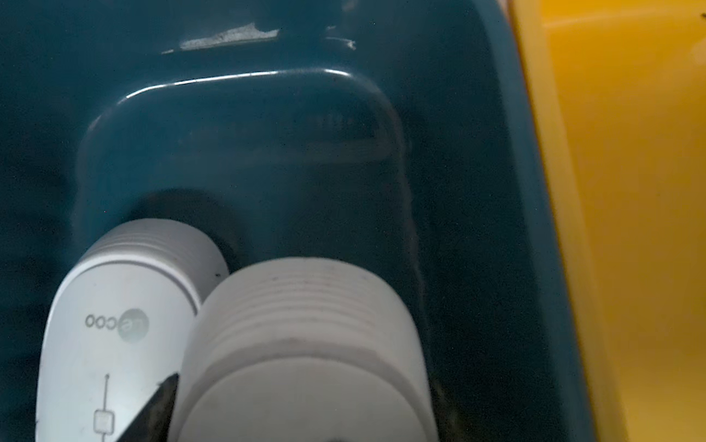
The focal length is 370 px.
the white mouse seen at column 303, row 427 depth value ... 69 mm
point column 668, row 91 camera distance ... 161 mm
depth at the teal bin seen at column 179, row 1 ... 112 mm
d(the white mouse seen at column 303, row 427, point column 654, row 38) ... 192 mm
